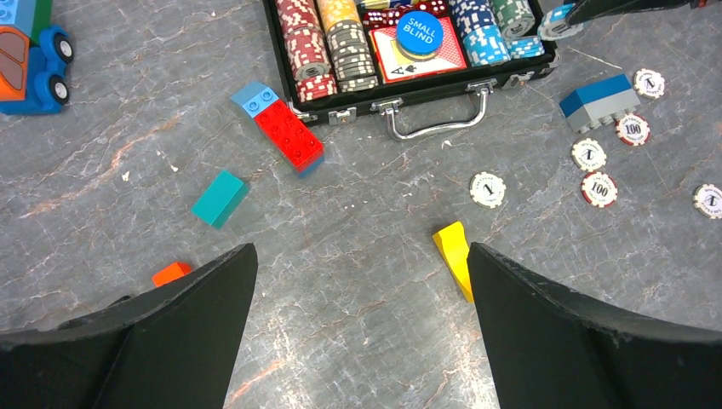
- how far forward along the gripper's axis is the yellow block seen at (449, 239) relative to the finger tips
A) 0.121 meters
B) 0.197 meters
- A
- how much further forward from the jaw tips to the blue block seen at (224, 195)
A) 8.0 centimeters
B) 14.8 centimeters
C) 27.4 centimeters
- B
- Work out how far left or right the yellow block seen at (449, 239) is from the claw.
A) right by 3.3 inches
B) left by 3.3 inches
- A
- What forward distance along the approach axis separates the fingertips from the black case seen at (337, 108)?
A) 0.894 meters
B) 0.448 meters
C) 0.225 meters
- C
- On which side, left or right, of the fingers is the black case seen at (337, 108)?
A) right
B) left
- B
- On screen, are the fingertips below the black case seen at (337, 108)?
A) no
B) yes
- B
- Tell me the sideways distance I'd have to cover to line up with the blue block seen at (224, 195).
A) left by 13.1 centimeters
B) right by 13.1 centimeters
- A
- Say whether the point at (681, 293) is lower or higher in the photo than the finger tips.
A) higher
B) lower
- B
